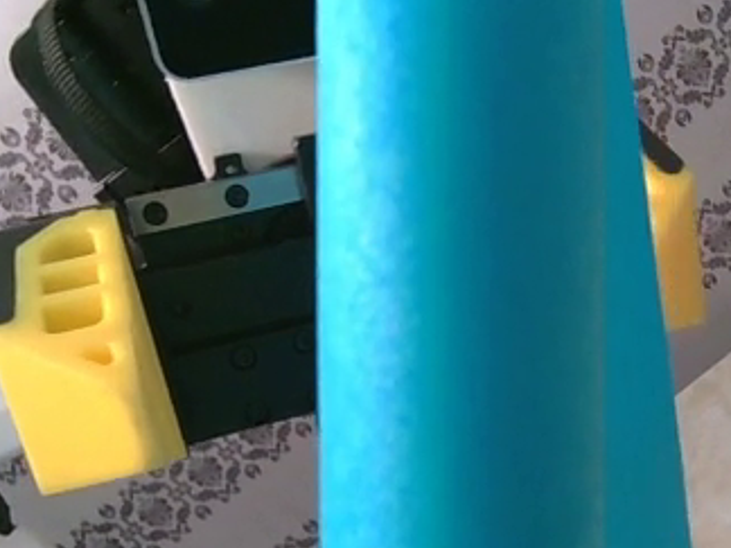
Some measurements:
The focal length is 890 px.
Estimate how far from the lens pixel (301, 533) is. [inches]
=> 31.4
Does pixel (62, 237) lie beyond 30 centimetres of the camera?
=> No.
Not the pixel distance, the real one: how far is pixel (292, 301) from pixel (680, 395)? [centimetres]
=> 58.9
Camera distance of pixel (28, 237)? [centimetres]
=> 19.5
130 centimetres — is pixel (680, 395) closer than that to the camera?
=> Yes.
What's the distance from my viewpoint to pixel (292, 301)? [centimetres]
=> 22.1
